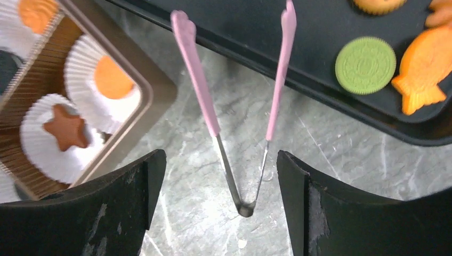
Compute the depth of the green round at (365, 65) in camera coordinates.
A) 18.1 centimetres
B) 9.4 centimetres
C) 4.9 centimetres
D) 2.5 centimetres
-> A)
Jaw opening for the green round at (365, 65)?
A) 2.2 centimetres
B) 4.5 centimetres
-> B)
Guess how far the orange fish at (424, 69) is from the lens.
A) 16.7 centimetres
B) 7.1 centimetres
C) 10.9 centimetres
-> A)
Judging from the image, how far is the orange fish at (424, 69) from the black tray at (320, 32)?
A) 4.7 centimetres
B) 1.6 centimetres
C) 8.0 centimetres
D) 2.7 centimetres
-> C)
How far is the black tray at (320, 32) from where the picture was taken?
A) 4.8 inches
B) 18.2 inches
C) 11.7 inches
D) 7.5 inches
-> D)
